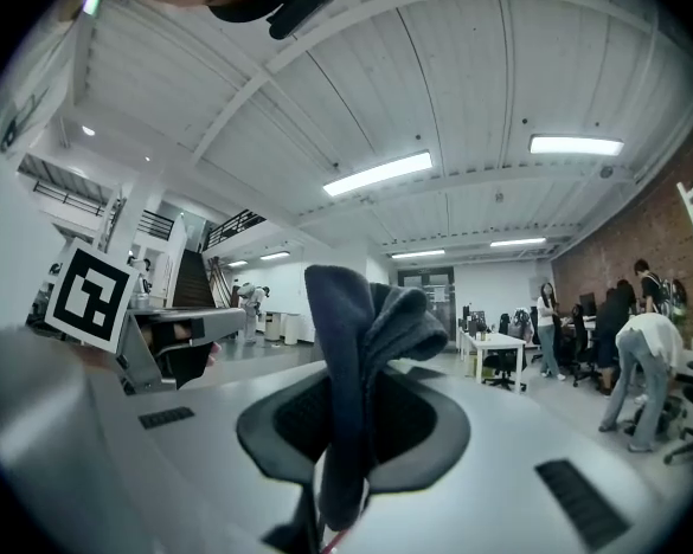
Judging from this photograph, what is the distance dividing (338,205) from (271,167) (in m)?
1.214

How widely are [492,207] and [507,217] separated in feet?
1.913

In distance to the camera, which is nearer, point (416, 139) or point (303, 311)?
point (416, 139)

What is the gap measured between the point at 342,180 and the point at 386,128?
73.4 cm

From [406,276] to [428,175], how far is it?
3730mm

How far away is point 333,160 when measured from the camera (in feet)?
6.597

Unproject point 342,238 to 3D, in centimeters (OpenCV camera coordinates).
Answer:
(-9.2, -96.3, 436.7)

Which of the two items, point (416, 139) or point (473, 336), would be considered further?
point (473, 336)

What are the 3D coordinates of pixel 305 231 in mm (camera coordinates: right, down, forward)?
(-884, -966, 3662)

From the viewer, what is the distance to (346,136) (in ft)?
5.410

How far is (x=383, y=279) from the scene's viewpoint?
4724 mm

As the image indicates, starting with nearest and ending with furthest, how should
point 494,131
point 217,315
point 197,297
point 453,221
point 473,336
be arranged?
point 217,315
point 494,131
point 473,336
point 453,221
point 197,297

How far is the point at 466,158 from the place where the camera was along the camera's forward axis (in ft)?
5.406

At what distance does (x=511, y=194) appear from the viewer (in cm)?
204.5

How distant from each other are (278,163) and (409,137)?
5.477ft

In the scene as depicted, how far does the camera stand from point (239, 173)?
2.206 meters

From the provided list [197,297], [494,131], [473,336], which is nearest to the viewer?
[494,131]

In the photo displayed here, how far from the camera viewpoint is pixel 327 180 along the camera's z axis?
238.8 cm

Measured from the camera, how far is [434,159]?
70.43 inches

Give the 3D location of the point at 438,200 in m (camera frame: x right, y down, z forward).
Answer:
(1.529, -1.276, 2.598)

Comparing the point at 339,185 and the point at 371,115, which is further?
the point at 339,185

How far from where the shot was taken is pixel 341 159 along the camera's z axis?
1.944 meters

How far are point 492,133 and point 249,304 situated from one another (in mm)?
5364
